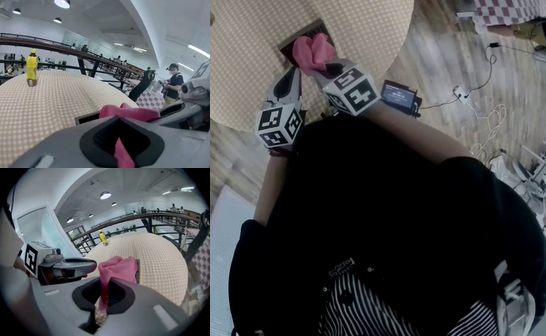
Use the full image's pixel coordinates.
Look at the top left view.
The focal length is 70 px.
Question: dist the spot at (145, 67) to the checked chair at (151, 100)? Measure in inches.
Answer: About 240.3 inches

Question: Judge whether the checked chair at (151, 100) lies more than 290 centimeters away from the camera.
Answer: No

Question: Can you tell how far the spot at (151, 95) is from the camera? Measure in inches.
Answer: About 52.2 inches

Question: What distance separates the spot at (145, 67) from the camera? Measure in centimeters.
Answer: About 614.4 centimeters

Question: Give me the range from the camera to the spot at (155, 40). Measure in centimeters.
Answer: About 221.1 centimeters

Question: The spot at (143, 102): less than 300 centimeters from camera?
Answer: Yes

